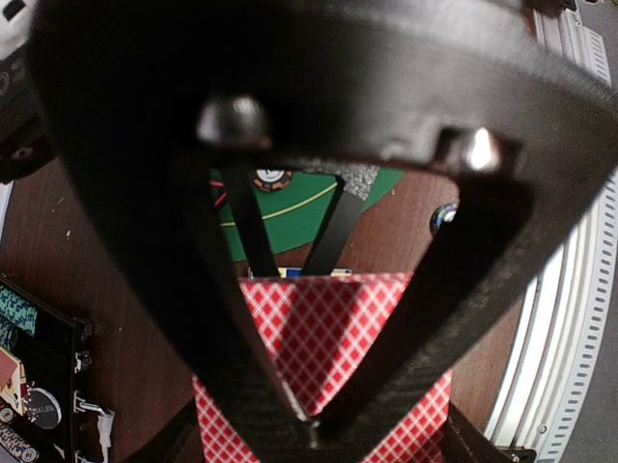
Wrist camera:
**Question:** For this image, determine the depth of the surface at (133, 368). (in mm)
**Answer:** Estimated at 305 mm.

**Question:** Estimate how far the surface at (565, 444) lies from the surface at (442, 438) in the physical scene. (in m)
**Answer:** Estimated: 0.378 m.

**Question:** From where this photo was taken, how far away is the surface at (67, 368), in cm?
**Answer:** About 28.0 cm.

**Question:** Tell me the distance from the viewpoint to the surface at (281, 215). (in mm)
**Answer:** 304 mm.

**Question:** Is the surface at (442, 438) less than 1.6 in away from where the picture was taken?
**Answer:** no

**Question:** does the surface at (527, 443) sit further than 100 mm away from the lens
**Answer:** yes

